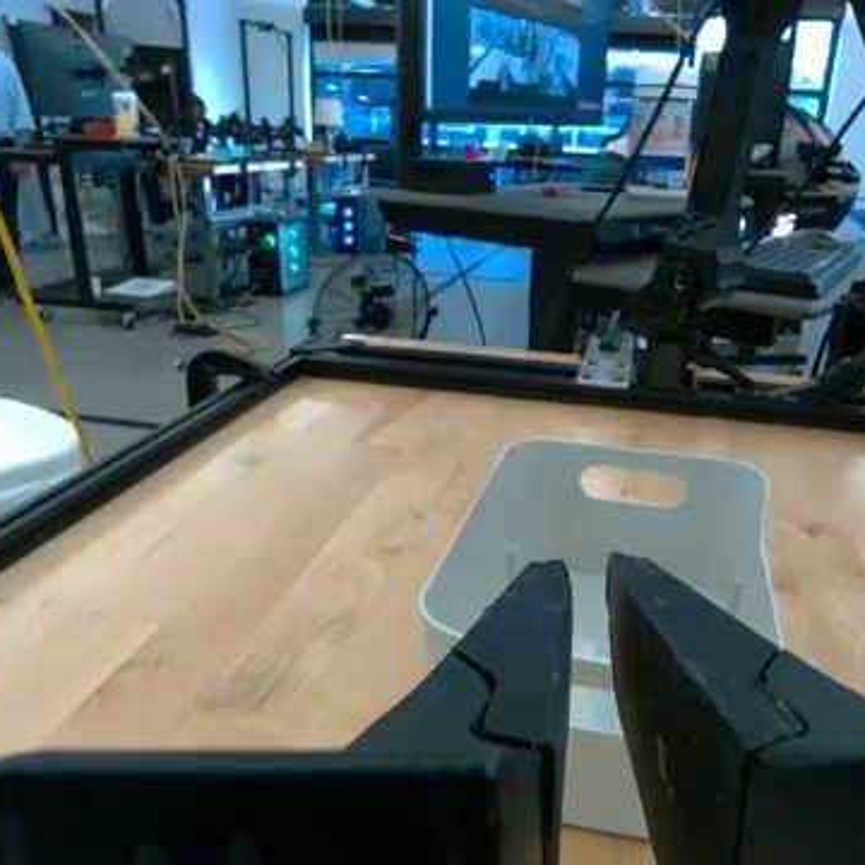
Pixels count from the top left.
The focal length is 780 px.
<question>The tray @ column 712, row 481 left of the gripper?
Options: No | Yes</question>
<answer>No</answer>
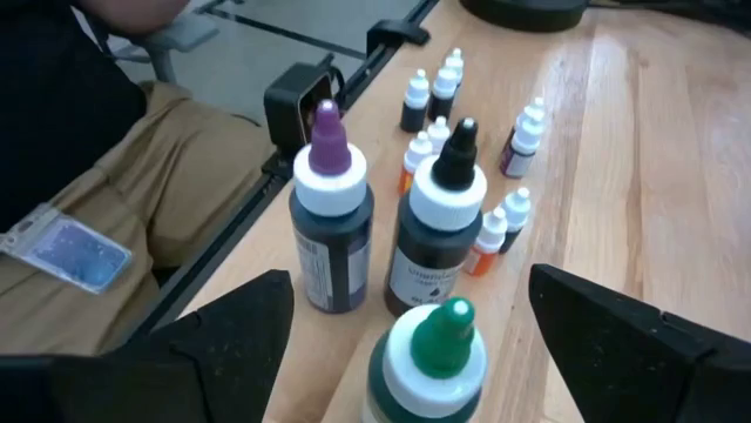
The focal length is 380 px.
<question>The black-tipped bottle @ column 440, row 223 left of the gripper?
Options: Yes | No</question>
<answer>No</answer>
